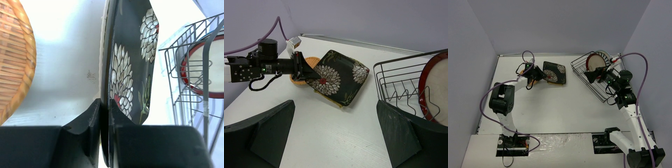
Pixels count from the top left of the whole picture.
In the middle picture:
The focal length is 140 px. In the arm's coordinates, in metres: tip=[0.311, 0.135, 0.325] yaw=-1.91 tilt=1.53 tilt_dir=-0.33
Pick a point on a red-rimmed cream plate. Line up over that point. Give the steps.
Red-rimmed cream plate: at (436, 94)
Going straight down, the gripper lands at: (366, 159)
Offset right in the image ≈ 0.209 m
Offset up in the image ≈ 0.131 m
Image right, in the arm's axes = (cos(yaw), sin(yaw)) = (cos(-1.91), sin(-1.91)) = (-0.333, -0.943)
Image up, in the arm's axes = (-sin(yaw), cos(yaw)) = (0.943, -0.333)
Move = offset right × image right + offset up × image up = 0.209 × (-0.333, -0.943) + 0.131 × (0.943, -0.333) = (0.054, -0.241) m
New position = tip + move = (0.311, 0.135) + (0.054, -0.241) = (0.365, -0.106) m
Distance to move = √(0.054² + (-0.241)²) = 0.247 m
Lined up before moving (within 0.02 m)? 0.247 ≥ 0.02, so no
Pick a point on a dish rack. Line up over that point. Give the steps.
Dish rack: at (395, 87)
Going straight down, the gripper lands at: (366, 159)
Offset right in the image ≈ 0.134 m
Offset up in the image ≈ 0.222 m
Image right, in the arm's axes = (cos(yaw), sin(yaw)) = (cos(-1.91), sin(-1.91)) = (-0.333, -0.943)
Image up, in the arm's axes = (-sin(yaw), cos(yaw)) = (0.943, -0.333)
Move = offset right × image right + offset up × image up = 0.134 × (-0.333, -0.943) + 0.222 × (0.943, -0.333) = (0.165, -0.200) m
New position = tip + move = (0.311, 0.135) + (0.165, -0.200) = (0.476, -0.065) m
Distance to move = √(0.165² + (-0.200)²) = 0.259 m
Lined up before moving (within 0.02 m)? 0.259 ≥ 0.02, so no
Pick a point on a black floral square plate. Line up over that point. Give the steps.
Black floral square plate: at (336, 77)
Going straight down, the gripper lands at: (366, 159)
Offset right in the image ≈ -0.076 m
Offset up in the image ≈ 0.280 m
Image right, in the arm's axes = (cos(yaw), sin(yaw)) = (cos(-1.91), sin(-1.91)) = (-0.333, -0.943)
Image up, in the arm's axes = (-sin(yaw), cos(yaw)) = (0.943, -0.333)
Move = offset right × image right + offset up × image up = -0.076 × (-0.333, -0.943) + 0.280 × (0.943, -0.333) = (0.289, -0.022) m
New position = tip + move = (0.311, 0.135) + (0.289, -0.022) = (0.600, 0.113) m
Distance to move = √(0.289² + (-0.022)²) = 0.290 m
Lined up before moving (within 0.02 m)? 0.290 ≥ 0.02, so no
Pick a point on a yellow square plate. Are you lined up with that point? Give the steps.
Yellow square plate: at (329, 98)
Going straight down, the gripper lands at: (366, 159)
Offset right in the image ≈ -0.104 m
Offset up in the image ≈ 0.200 m
Image right, in the arm's axes = (cos(yaw), sin(yaw)) = (cos(-1.91), sin(-1.91)) = (-0.333, -0.943)
Image up, in the arm's axes = (-sin(yaw), cos(yaw)) = (0.943, -0.333)
Move = offset right × image right + offset up × image up = -0.104 × (-0.333, -0.943) + 0.200 × (0.943, -0.333) = (0.223, 0.031) m
New position = tip + move = (0.311, 0.135) + (0.223, 0.031) = (0.534, 0.166) m
Distance to move = √(0.223² + 0.031²) = 0.225 m
Lined up (within 0.02 m)? 0.225 ≥ 0.02, so no
